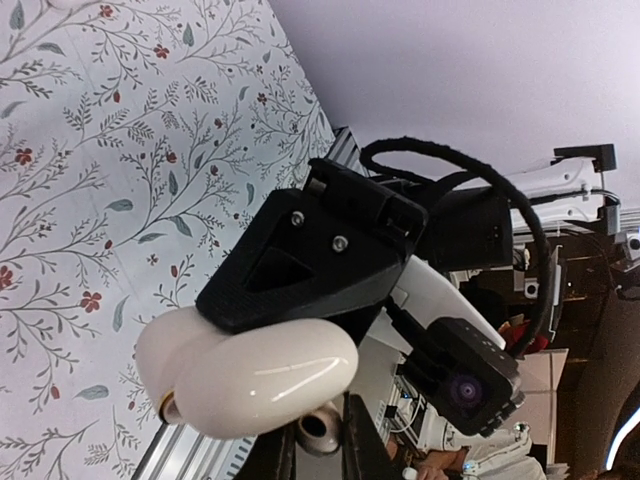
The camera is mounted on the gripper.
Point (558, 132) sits 503 millimeters from the camera.
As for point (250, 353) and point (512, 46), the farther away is point (512, 46).
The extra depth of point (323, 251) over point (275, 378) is 68 millimeters.
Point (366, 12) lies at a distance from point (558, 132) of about 405 millimeters.
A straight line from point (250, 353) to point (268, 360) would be 4 millimeters long.
